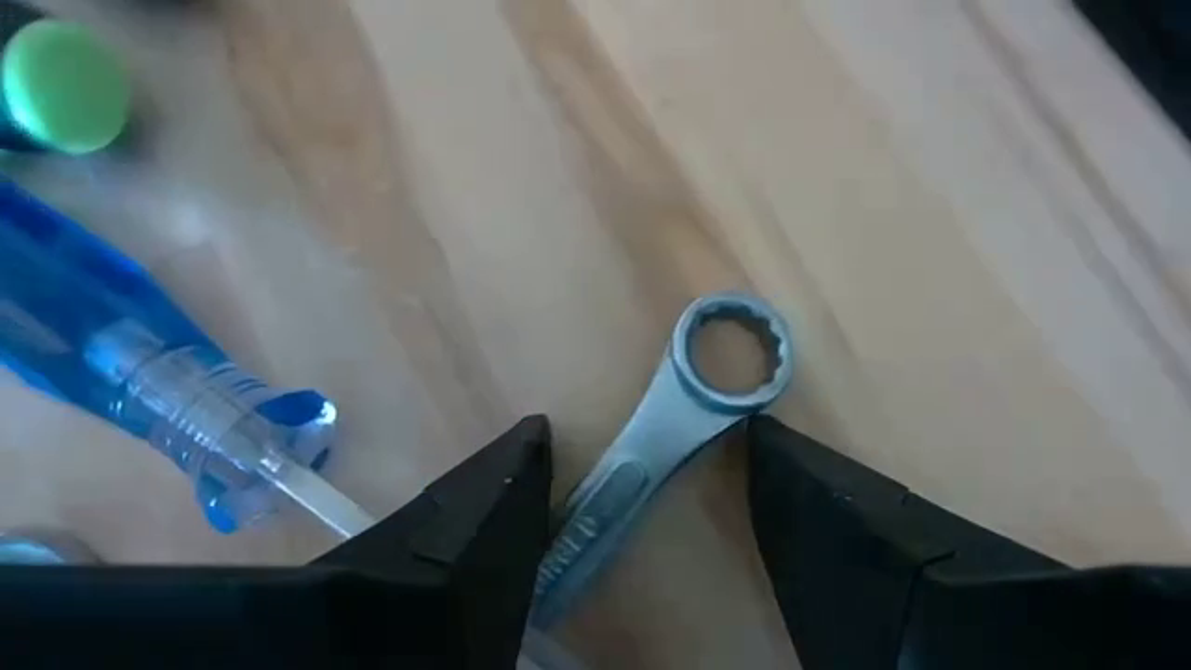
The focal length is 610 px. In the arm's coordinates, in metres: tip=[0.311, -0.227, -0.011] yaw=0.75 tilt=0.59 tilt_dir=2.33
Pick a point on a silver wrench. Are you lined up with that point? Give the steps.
Silver wrench: at (726, 360)
Going straight down, the gripper lands at: (655, 444)
Gap right in the image ≈ 0.012 m
Gap up in the image ≈ 0.015 m
Image right, in the arm's axes = (cos(yaw), sin(yaw)) = (cos(0.75), sin(0.75)) = (0.732, 0.682)
Image up, in the arm's axes = (-sin(yaw), cos(yaw)) = (-0.682, 0.732)
Move = gap right * image right + gap up * image up = 0.012 * (0.732, 0.682) + 0.015 * (-0.682, 0.732) = (-0.001, 0.019) m
Target = tip + move = (0.311, -0.227) + (-0.001, 0.019) = (0.310, -0.208) m
Length of the move = sqrt((-0.001)^2 + 0.019^2) = 0.019 m
Lined up (within 0.02 m)? 0.019 < 0.02, so yes
